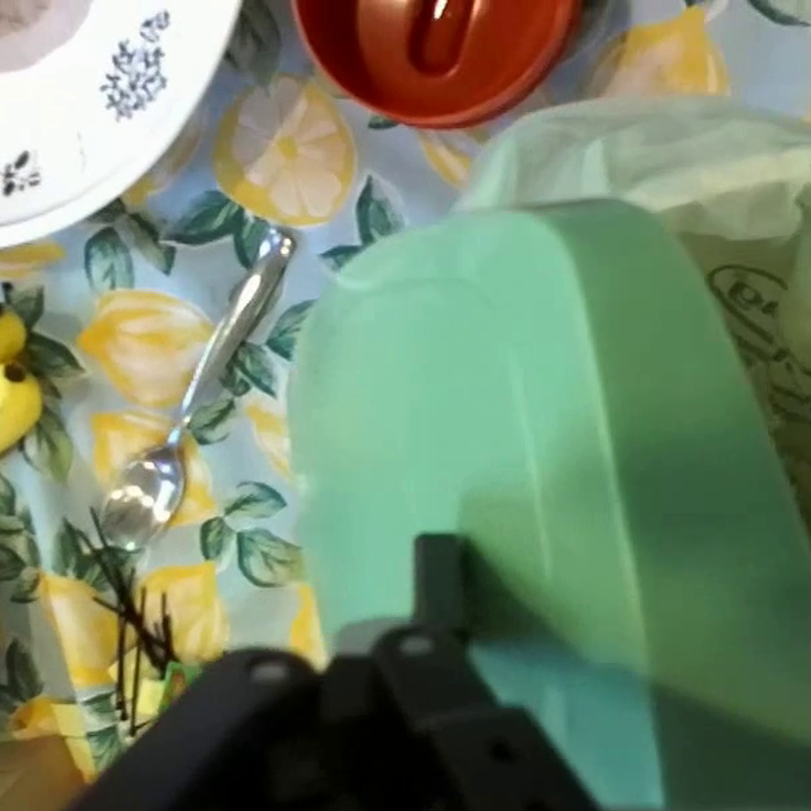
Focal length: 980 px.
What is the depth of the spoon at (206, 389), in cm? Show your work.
Real span: about 20.2 cm
Edges: (117, 546), (293, 238)
Span in the image = sqrt((293 - 117)^2 + (546 - 238)^2) = 355 px
Distance from the camera = focal length * real span / span in the image = 980 * 20.2 / 355 = 55.8 cm
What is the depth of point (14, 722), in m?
0.640
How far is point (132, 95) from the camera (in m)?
0.492
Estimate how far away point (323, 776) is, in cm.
11.8
